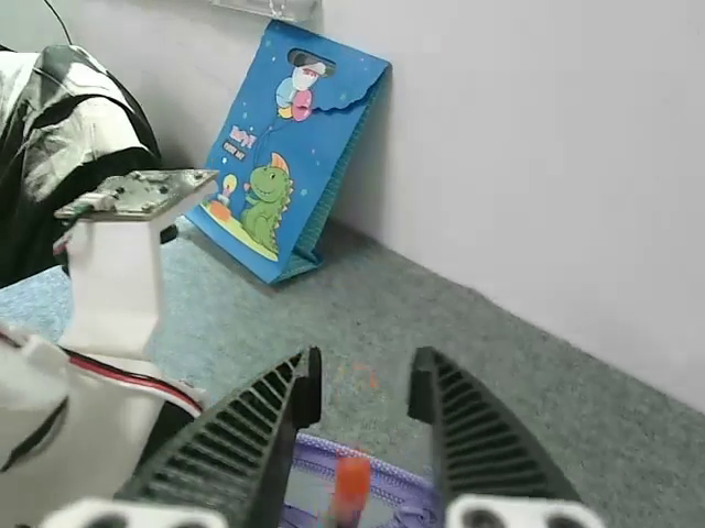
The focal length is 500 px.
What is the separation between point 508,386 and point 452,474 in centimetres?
38.8

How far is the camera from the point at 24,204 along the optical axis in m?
0.757

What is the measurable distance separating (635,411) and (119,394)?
43.2 cm

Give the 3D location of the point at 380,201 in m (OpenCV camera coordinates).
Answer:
(0.020, -0.078, 0.609)

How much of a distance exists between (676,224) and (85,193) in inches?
29.46

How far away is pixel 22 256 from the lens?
2.587 ft

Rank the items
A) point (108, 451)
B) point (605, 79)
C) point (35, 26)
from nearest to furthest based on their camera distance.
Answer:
1. point (108, 451)
2. point (605, 79)
3. point (35, 26)

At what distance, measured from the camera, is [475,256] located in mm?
539

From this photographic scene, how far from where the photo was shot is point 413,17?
49.2 cm

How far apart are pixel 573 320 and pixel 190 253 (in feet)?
1.416

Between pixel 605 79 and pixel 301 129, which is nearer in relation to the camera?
pixel 605 79

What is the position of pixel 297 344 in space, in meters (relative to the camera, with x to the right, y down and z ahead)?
(-0.064, 0.078, 0.482)

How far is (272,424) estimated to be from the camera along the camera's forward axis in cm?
9.8

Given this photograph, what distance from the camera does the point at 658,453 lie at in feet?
1.304

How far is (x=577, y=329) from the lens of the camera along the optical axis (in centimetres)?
48.6

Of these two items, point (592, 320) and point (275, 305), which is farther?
point (275, 305)

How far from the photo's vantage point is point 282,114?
0.606 metres

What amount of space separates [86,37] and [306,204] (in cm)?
91.6

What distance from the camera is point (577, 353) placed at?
0.480 metres

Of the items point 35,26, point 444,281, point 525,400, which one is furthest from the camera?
point 35,26

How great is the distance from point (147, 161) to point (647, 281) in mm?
697

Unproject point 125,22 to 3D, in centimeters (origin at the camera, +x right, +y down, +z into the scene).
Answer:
(-45.9, -46.7, 95.8)

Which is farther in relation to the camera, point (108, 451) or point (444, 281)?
point (444, 281)
